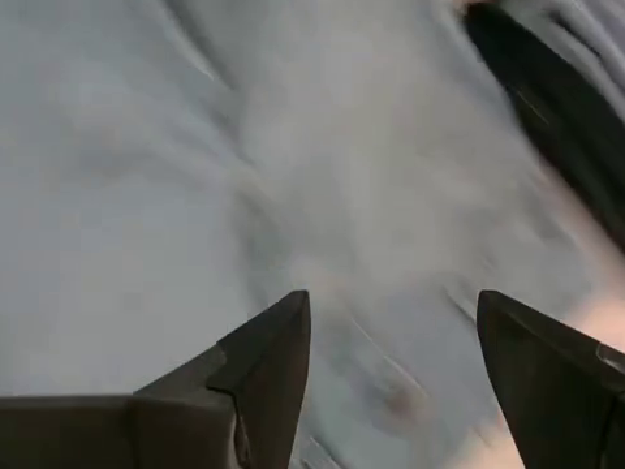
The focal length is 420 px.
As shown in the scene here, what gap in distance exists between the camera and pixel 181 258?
302 mm

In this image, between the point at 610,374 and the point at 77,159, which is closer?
the point at 610,374

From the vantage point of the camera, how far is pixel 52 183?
1.014 feet

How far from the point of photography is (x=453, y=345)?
1.016 ft

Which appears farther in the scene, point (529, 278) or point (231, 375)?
point (529, 278)

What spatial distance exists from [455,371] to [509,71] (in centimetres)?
28.9

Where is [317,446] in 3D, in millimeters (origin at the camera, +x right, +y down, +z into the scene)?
(3, 136, 269)

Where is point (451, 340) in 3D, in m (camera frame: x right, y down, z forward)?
(0.106, 0.081, 0.311)

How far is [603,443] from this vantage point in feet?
0.177

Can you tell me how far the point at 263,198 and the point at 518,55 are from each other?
289mm

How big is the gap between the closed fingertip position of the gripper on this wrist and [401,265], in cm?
22.6

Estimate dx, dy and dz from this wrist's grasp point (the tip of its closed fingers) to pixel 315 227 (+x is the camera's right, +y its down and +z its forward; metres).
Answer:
(-0.018, -0.026, 0.221)

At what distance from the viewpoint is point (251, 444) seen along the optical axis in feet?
0.204

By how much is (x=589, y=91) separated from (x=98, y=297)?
1.508 ft

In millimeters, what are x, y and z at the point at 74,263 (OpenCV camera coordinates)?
(-154, 19, 290)

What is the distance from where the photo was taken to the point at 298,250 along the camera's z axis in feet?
1.046

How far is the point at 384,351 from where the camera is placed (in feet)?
0.983

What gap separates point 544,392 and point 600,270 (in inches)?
14.30

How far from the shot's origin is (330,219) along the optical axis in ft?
1.092

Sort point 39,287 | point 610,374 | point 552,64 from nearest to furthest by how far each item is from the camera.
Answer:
point 610,374
point 39,287
point 552,64

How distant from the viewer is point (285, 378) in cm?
7.8

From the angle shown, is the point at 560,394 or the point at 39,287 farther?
the point at 39,287

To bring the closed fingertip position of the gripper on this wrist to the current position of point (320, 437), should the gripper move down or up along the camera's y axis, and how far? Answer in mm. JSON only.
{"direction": "down", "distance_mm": 111}

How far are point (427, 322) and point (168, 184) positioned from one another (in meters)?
0.219

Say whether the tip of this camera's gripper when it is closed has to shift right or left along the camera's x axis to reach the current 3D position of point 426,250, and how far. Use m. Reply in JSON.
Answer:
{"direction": "right", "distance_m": 0.072}

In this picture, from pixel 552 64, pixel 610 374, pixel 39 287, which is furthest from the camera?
pixel 552 64

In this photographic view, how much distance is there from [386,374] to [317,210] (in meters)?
0.134
